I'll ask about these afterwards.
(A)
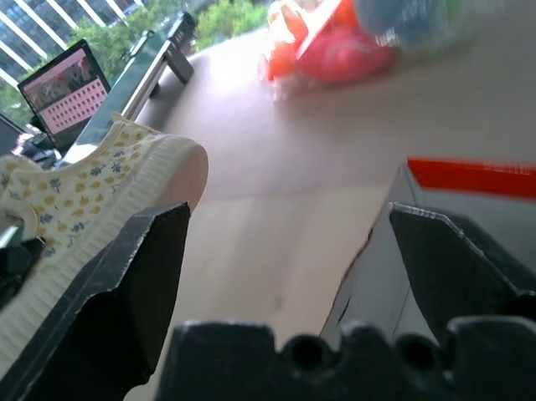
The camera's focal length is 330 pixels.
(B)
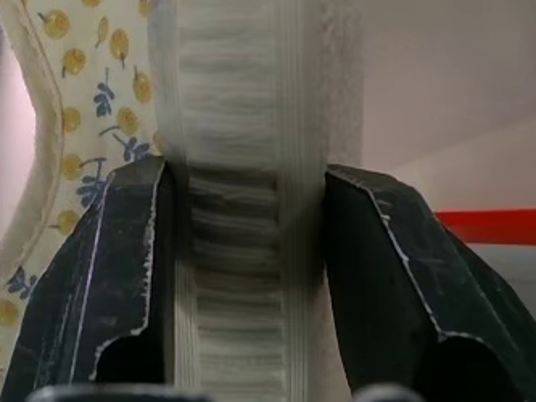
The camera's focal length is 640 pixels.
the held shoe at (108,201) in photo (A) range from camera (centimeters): 20.2
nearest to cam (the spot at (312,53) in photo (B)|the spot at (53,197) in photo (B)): spot at (312,53) in photo (B)
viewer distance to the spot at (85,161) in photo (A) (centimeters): 23.3
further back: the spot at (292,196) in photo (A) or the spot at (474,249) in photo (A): spot at (292,196) in photo (A)
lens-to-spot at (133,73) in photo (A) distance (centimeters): 51.1
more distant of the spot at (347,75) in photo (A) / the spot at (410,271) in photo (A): spot at (347,75) in photo (A)
